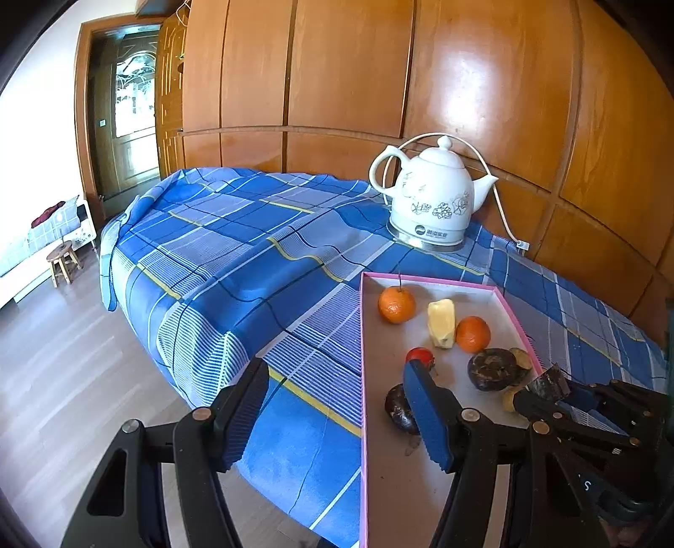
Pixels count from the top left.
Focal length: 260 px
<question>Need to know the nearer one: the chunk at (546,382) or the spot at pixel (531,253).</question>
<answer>the chunk at (546,382)</answer>
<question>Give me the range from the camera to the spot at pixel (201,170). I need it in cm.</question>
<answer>approx. 68.1cm</answer>
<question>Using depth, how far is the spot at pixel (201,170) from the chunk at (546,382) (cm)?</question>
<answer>approx. 92.0cm</answer>
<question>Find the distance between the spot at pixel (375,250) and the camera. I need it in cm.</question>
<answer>approx. 40.4cm</answer>
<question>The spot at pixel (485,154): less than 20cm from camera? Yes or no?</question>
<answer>no</answer>
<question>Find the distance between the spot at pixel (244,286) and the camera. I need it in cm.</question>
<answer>approx. 30.7cm</answer>
